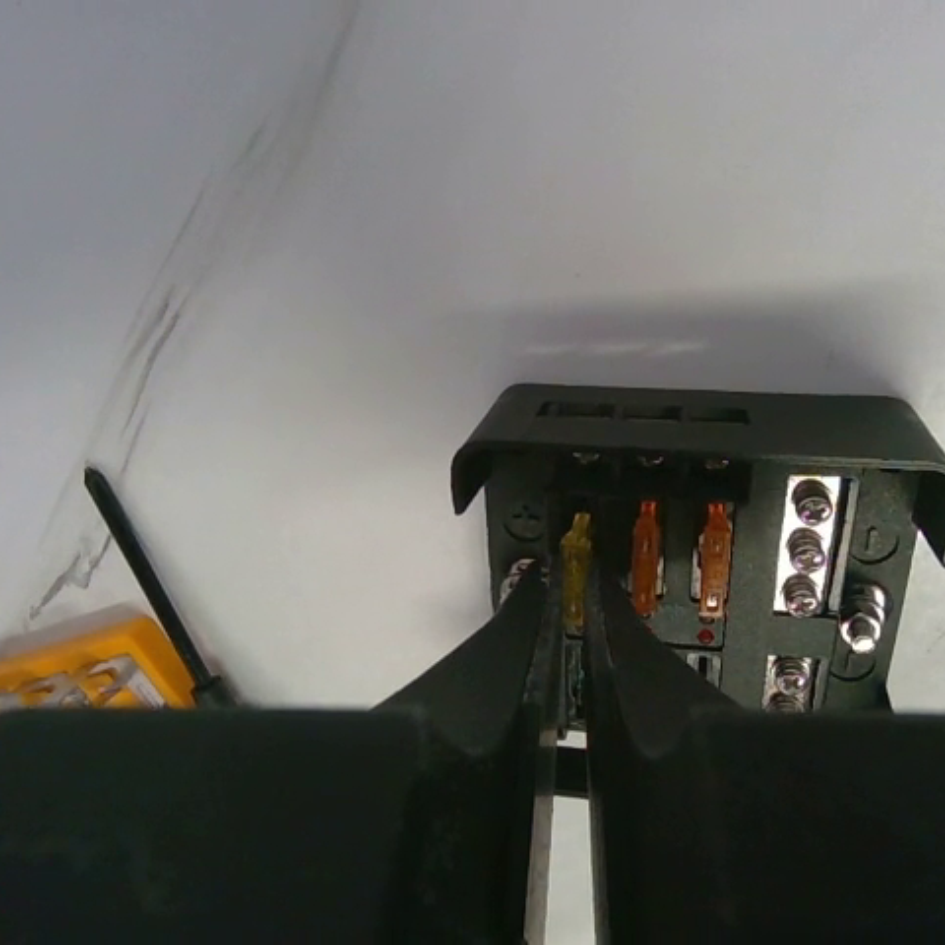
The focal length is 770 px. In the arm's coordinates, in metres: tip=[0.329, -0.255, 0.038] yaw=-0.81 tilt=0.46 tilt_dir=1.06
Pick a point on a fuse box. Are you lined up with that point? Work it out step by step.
Fuse box: pixel (711, 424)
Spot straight below the gripper: (548, 546)
Gap right in the picture ≈ 0.030 m
Gap up in the picture ≈ 0.028 m
Picture right, in the arm's axes = (cos(yaw), sin(yaw)) = (cos(-0.81), sin(-0.81)) = (0.689, -0.724)
Picture up, in the arm's axes = (-sin(yaw), cos(yaw)) = (0.724, 0.689)
Move = gap right × picture right + gap up × picture up = 0.030 × (0.689, -0.724) + 0.028 × (0.724, 0.689) = (0.041, -0.002) m
New position = tip + move = (0.329, -0.255) + (0.041, -0.002) = (0.370, -0.257) m
Distance to move = √(0.041² + (-0.002)²) = 0.041 m
Lined up (within 0.02 m)? 0.041 ≥ 0.02, so no
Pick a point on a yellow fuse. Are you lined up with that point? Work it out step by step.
Yellow fuse: pixel (575, 536)
Spot straight below the gripper: (548, 546)
Gap right in the picture ≈ 0.007 m
Gap up in the picture ≈ 0.007 m
Picture right, in the arm's axes = (cos(yaw), sin(yaw)) = (cos(-0.81), sin(-0.81)) = (0.689, -0.724)
Picture up, in the arm's axes = (-sin(yaw), cos(yaw)) = (0.724, 0.689)
Move = gap right × picture right + gap up × picture up = 0.007 × (0.689, -0.724) + 0.007 × (0.724, 0.689) = (0.010, 0.000) m
New position = tip + move = (0.329, -0.255) + (0.010, 0.000) = (0.339, -0.255) m
Distance to move = √(0.010² + 0.000²) = 0.010 m
Lined up (within 0.02 m)? 0.010 < 0.02, so yes
